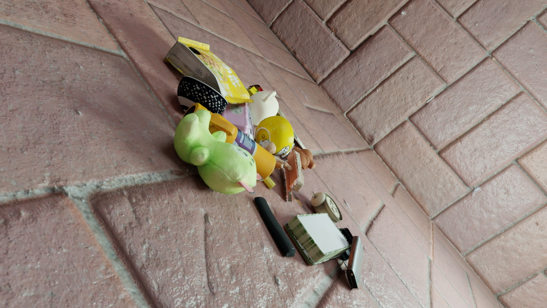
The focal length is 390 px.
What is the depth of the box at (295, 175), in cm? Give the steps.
Edge pixels: (289, 154), (292, 201)
True span across the view: about 12.9 cm
Apparent span = sqrt((292 - 289)^2 + (201 - 154)^2) = 47 px
Distance from the camera = focal length * true span / apparent span = 390 * 12.9 / 47 = 107.0 cm
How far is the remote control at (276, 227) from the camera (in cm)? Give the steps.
Edge pixels: (257, 197), (291, 256)
True span across the view: about 15.0 cm
Apparent span = sqrt((291 - 257)^2 + (256 - 197)^2) = 68 px
Distance from the camera = focal length * true span / apparent span = 390 * 15.0 / 68 = 86.0 cm
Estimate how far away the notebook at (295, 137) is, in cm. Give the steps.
Edge pixels: (278, 111), (302, 149)
True span across the view: about 15.9 cm
Apparent span = sqrt((302 - 278)^2 + (149 - 111)^2) = 45 px
Distance from the camera = focal length * true span / apparent span = 390 * 15.9 / 45 = 137.8 cm
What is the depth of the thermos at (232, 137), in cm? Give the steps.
Edge pixels: (193, 104), (272, 172)
True span across the view: about 23.7 cm
Apparent span = sqrt((272 - 193)^2 + (172 - 104)^2) = 104 px
Distance from the camera = focal length * true span / apparent span = 390 * 23.7 / 104 = 88.9 cm
